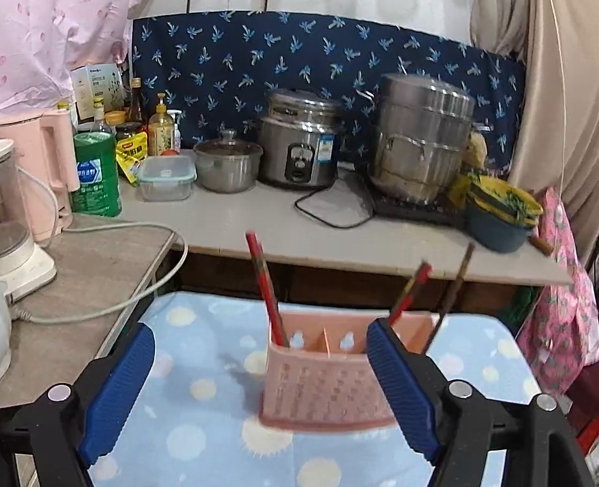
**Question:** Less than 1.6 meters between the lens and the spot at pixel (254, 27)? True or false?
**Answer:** true

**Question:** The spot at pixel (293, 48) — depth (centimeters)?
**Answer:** Looking through the camera, the spot at pixel (293, 48) is about 94.2 centimeters away.

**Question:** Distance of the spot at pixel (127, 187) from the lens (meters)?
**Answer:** From where the picture was taken, the spot at pixel (127, 187) is about 0.807 meters away.

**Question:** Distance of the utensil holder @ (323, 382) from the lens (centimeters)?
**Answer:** In camera coordinates, the utensil holder @ (323, 382) has a depth of 31.6 centimeters.

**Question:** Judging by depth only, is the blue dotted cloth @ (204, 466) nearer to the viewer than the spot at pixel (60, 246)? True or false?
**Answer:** true

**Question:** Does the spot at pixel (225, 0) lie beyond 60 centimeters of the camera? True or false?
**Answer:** true

